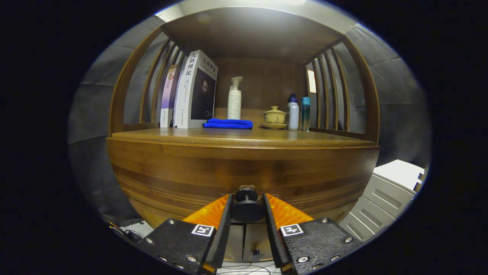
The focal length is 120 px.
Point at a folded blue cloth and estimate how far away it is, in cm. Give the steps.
Position in the image: (228, 123)
Edges: (204, 123), (253, 124)
Apparent size = sqrt((253 - 204)**2 + (124 - 123)**2) = 49 px
Actual size ~ 13.7 cm
Distance from the camera = focal length * actual size / apparent size = 120 * 13.7 / 49 = 33.6 cm
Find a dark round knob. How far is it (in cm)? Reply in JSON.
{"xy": [246, 204], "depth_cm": 11.2}
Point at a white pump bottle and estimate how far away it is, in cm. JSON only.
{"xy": [234, 98], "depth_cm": 36.8}
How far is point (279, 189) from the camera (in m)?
0.153
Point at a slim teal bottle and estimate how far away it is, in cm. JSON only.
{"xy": [305, 108], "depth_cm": 39.6}
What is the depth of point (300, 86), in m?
0.468
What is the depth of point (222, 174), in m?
0.145
